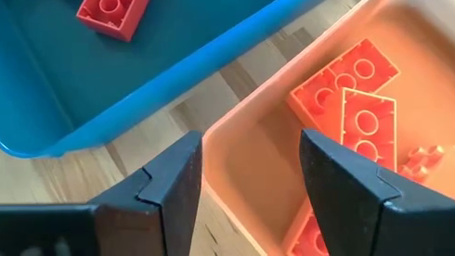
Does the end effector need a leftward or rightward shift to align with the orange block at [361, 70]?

right

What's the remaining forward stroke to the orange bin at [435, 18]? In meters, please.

0.112

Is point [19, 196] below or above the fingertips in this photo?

below

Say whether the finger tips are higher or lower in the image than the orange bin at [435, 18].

lower

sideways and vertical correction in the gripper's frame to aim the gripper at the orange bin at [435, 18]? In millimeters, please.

133 to the right, 31 up

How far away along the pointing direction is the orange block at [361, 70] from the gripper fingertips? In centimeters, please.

8.8

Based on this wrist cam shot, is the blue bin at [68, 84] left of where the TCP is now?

yep

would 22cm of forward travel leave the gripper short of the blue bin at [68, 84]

nope

